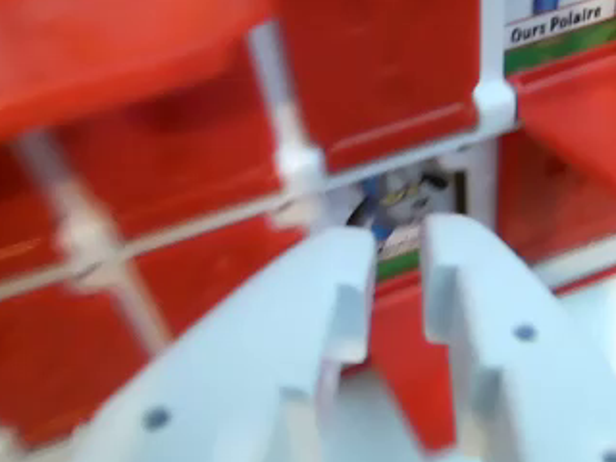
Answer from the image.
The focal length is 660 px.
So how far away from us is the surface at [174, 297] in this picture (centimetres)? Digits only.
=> 10.9
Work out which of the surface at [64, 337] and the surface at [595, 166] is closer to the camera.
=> surface at [595, 166]
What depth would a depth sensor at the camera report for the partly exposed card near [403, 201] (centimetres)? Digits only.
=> 11.9
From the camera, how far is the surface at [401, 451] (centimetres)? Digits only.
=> 14.8
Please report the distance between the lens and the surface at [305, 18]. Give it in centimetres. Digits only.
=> 8.1
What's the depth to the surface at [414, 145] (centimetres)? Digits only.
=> 9.9
